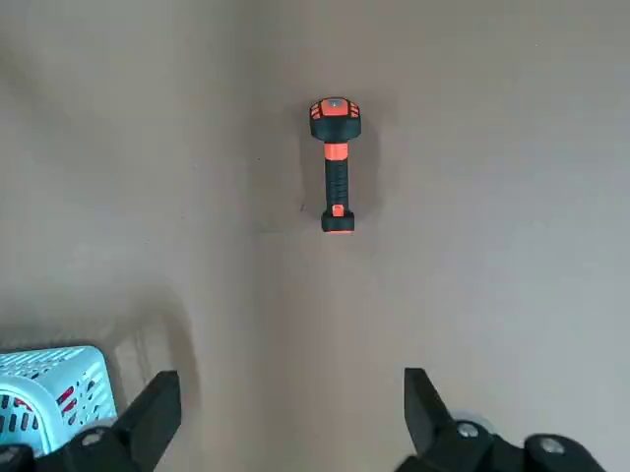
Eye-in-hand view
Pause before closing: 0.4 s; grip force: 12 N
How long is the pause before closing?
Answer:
The pause before closing is 0.4 s.
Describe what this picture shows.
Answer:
A black and orange handheld tool lies on a plain pale surface, with part of a light blue plastic basket at the lower left and black gripper fingers along the bottom edge.
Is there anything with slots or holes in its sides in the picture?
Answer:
Yes, there is.
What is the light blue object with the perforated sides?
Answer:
A plastic basket
What lateral offset separates the point near <335, 162> from the gripper's fingertips (centimeters)? Answer in JSON. Positive means right.
Answer:
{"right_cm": 3.3}
The point near <335, 162> — how far ahead of the fingertips along the approach axis (centimeters)? Answer in JSON.
Answer:
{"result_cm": 38.3}
